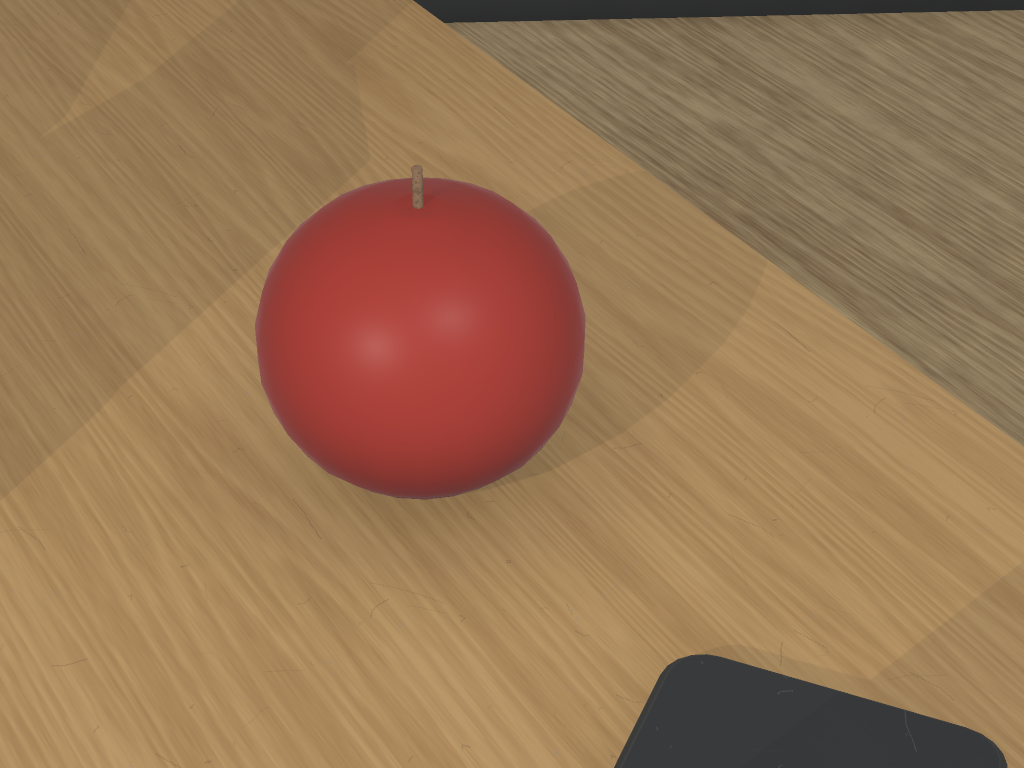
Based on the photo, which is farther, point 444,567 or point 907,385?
point 907,385

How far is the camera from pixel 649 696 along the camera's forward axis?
0.403 meters

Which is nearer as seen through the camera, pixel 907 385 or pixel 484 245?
pixel 484 245

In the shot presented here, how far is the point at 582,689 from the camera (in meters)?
0.414

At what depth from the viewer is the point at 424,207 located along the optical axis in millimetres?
437

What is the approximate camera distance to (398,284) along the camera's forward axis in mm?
422

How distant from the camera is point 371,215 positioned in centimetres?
43.6

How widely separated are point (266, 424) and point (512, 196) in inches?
5.28

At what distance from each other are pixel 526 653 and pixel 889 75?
7.923 feet

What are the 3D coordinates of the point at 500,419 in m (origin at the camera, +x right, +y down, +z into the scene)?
(-0.003, 0.008, 0.431)

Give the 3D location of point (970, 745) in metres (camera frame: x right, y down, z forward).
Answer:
(0.095, 0.075, 0.390)

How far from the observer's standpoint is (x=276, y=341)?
17.16 inches

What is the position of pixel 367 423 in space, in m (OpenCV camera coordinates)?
(-0.033, 0.009, 0.427)

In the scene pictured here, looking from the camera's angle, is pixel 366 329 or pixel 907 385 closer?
pixel 366 329

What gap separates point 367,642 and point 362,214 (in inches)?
3.86

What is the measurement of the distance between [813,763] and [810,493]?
0.323 feet

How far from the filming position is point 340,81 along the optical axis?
64.9cm

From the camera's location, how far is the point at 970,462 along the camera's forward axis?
480mm

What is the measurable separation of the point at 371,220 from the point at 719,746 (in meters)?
0.142

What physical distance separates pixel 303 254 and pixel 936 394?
0.583ft

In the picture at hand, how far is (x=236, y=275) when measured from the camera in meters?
0.549
